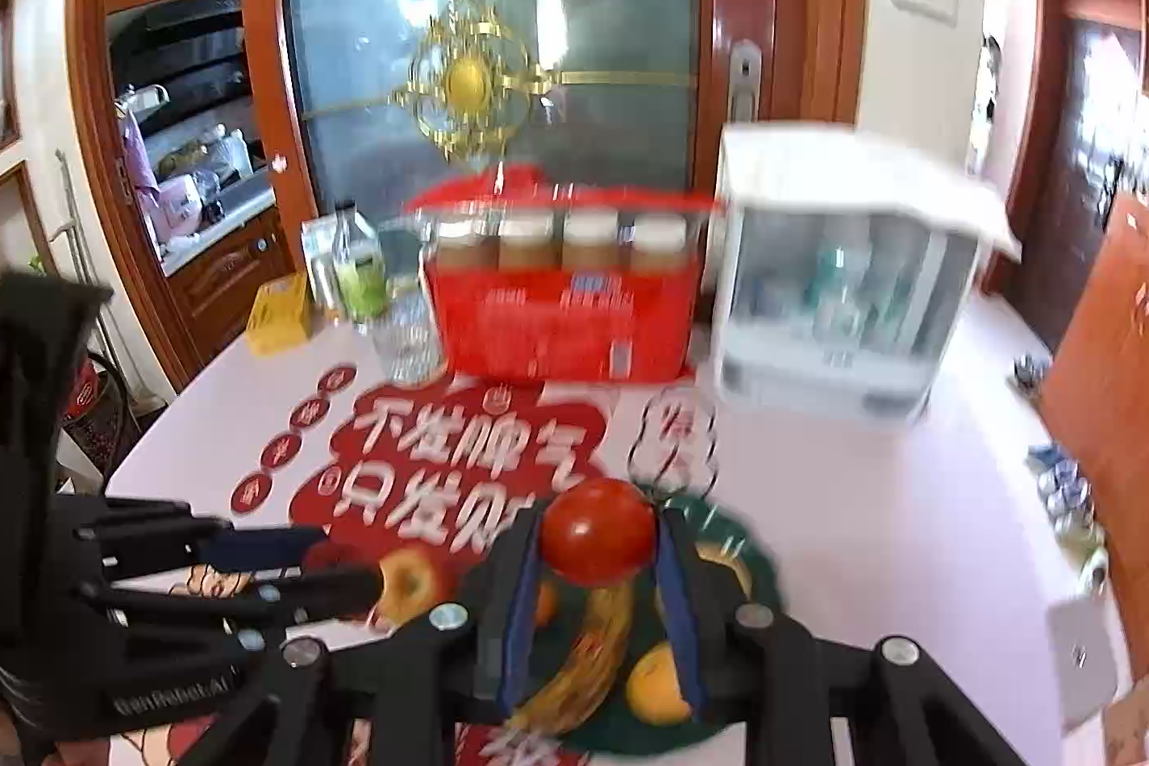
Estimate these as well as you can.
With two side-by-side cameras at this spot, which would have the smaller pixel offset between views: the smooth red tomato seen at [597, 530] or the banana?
The banana
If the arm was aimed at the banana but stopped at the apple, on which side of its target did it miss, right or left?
Left
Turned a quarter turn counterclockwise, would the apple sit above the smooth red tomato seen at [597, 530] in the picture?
No
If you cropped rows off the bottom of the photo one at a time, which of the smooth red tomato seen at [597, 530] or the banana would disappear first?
The banana
